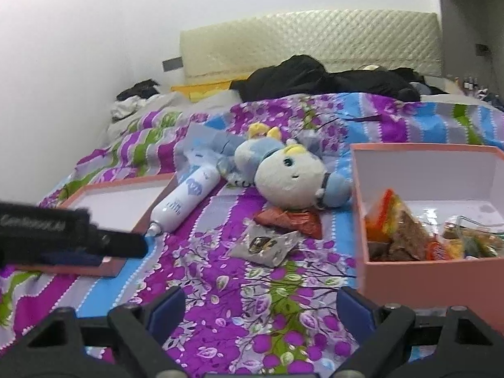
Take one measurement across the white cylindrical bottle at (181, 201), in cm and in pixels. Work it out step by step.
Real size ≈ 5.5 cm
Endpoints: (172, 192), (191, 211)
Apparent size = √((191 − 172)² + (211 − 192)²) = 27 px
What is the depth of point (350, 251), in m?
0.45
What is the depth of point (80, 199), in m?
0.76
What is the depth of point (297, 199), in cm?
52.5
